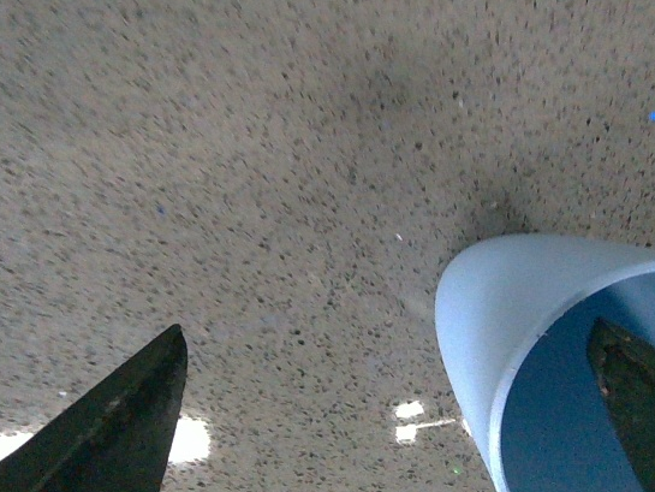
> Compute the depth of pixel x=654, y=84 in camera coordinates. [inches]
~7.9 in
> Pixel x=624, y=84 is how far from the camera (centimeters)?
~20.1 cm
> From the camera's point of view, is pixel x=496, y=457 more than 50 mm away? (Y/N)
Y
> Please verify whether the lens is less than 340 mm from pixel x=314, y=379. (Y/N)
Y
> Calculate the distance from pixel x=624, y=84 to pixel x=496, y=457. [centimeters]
~17.5 cm
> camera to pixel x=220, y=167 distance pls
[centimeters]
~20.1 cm
